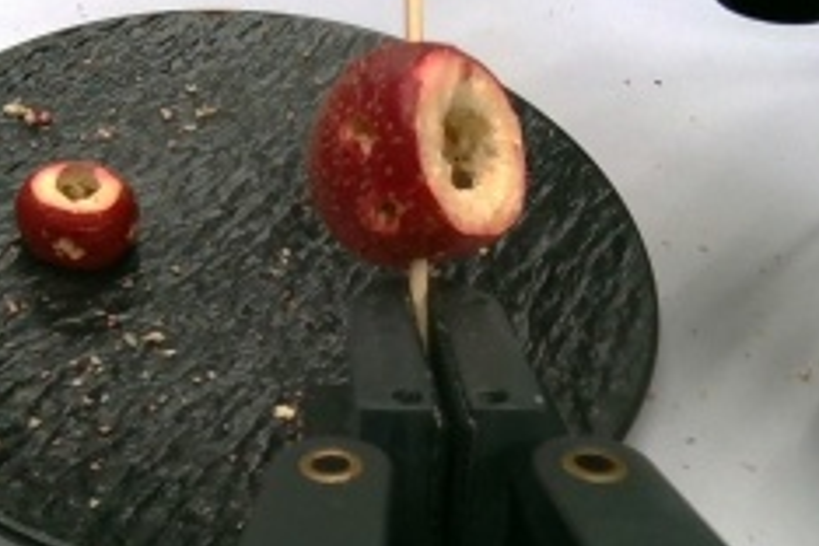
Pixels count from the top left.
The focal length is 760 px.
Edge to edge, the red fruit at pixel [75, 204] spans 2.8 cm.
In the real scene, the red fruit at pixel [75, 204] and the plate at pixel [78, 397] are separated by 4.9 cm, point to point.
